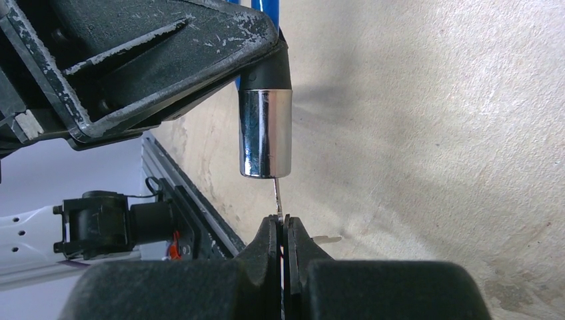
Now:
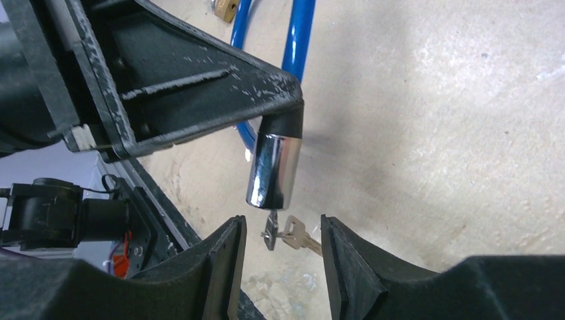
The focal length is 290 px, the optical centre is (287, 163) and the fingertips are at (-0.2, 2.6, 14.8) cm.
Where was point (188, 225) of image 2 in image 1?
[226, 222]
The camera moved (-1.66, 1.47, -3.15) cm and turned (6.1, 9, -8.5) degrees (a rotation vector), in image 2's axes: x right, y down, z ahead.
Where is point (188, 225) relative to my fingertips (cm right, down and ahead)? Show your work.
In image 1: (226, 222)
Lens distortion: small
Without the rotation = (226, 222) rotated by (-6.1, -9, 8.5) degrees = (163, 245)
Shift in x = 163 − 188 = -25 px
Pixels from centre = 163 − 287 = -124 px
Depth = (focal length × move right − pixels from centre × move ahead) / shift = (290 × (-1.66) − (-124) × (-3.15)) / (-25) = (-481.4 − 390.6) / (-25) = -872 / (-25) = 34.9 cm
Right of the camera = (x − centre x) × depth / focal length = (188 − 287) × 34.9 / 290 = -11.9 cm
Down from the camera = (y − centre y) × depth / focal length = (225 − 163) × 34.9 / 290 = 7.5 cm
Offset = (right, down, depth) − fingertips = (-11.9, 7.5, 34.9) − (-0.2, 2.6, 14.8) = (-11.7, 4.9, 20.1) cm
Would closing now pinch that exact spot? no
